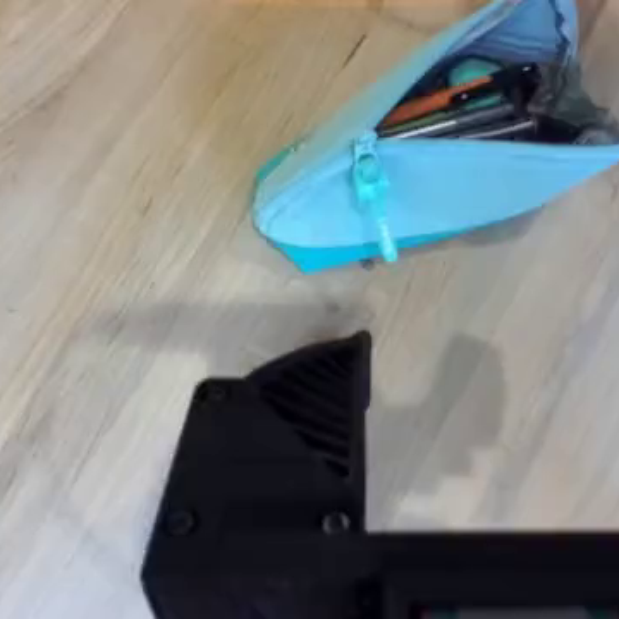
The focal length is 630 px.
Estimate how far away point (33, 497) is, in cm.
36.8
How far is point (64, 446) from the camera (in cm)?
37.4
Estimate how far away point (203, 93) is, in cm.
41.3
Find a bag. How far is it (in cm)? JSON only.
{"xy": [363, 196], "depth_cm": 34.6}
